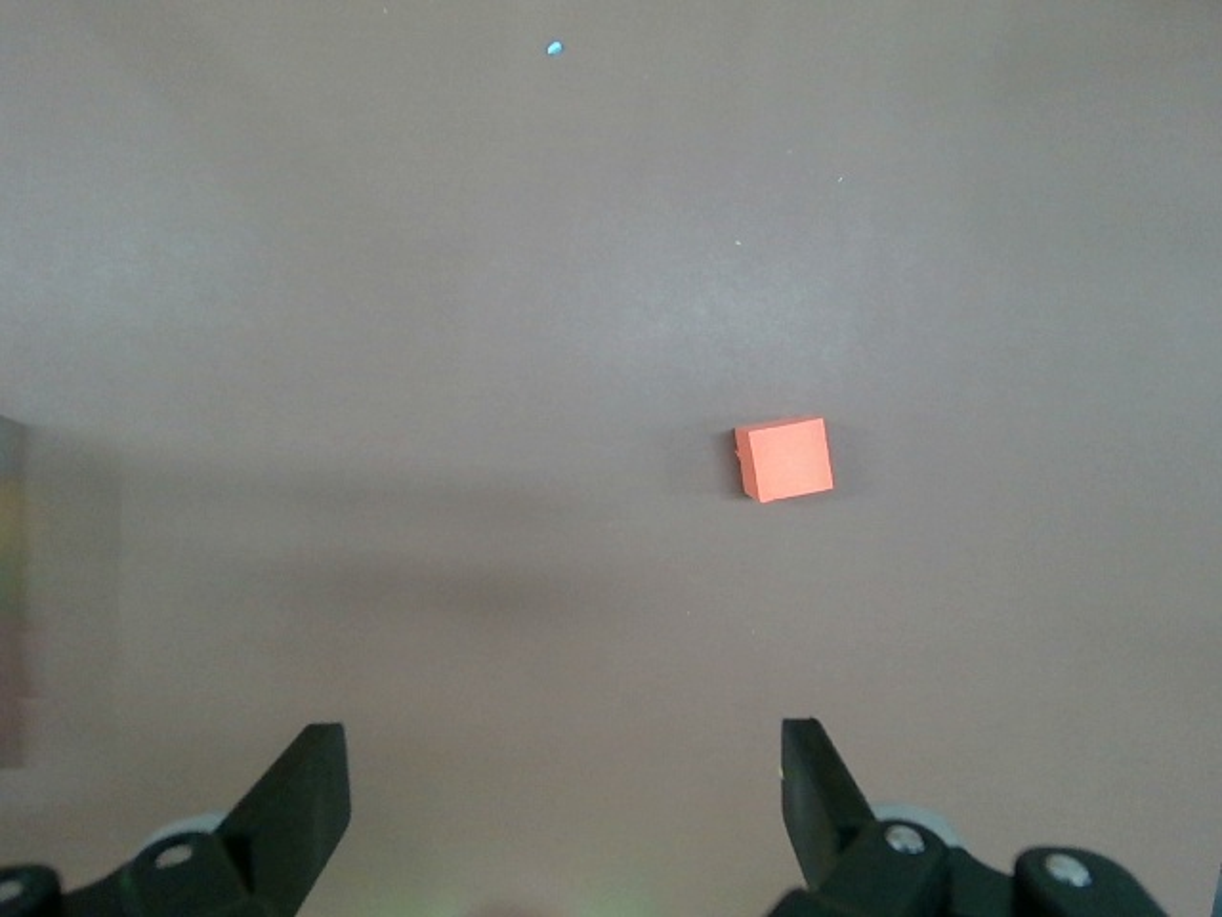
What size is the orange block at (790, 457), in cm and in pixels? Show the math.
Physical size ≈ 7.0 cm
Endpoints: (742, 466), (828, 451)
Size in pixels = √((828 − 742)² + (466 − 451)²) = 87 px
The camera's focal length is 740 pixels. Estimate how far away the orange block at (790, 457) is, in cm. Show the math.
Depth = focal length × physical size ÷ size in pixels = 740 × 7.0 ÷ 87 = 59.5 cm
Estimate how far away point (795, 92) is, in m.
0.62
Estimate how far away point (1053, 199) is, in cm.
63.6
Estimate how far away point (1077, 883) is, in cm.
9.2
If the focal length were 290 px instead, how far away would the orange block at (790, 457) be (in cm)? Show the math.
Depth = focal length × physical size ÷ size in pixels = 290 × 7.0 ÷ 87 = 23.3 cm
